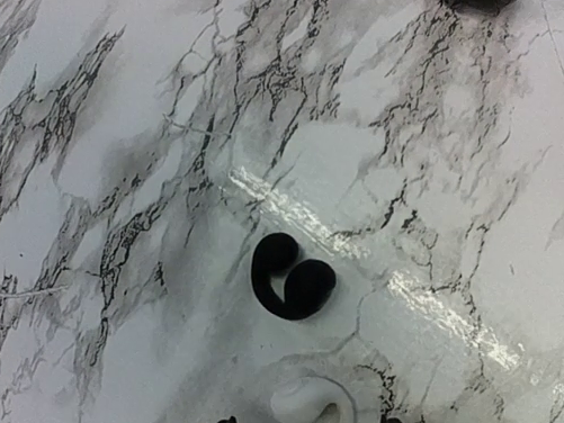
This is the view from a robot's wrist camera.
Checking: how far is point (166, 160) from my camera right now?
Point (166, 160) sits about 5.3 inches away.

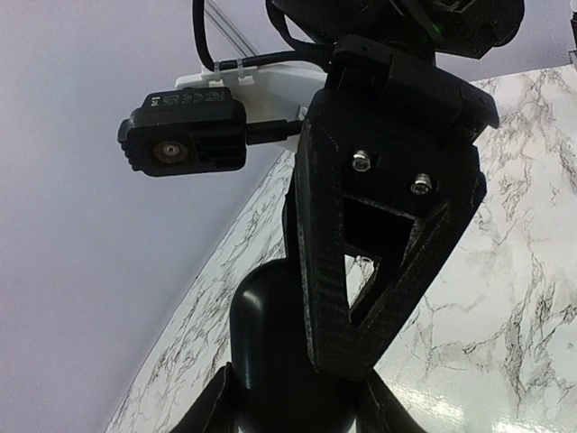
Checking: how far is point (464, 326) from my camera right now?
Point (464, 326) sits about 9.6 inches away.

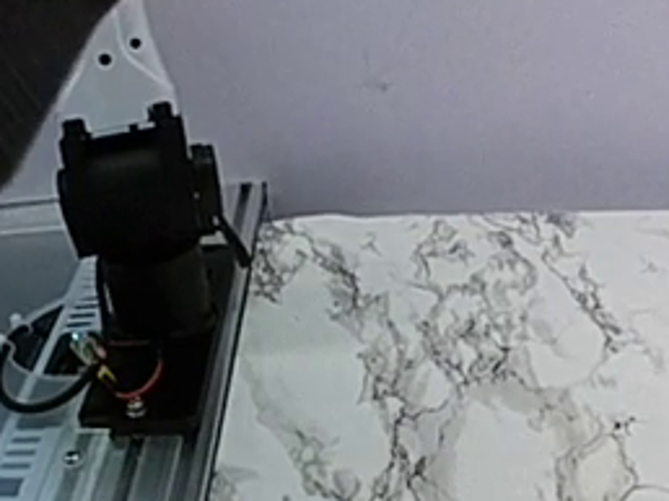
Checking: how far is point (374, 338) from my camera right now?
Point (374, 338) sits about 21.5 inches away.

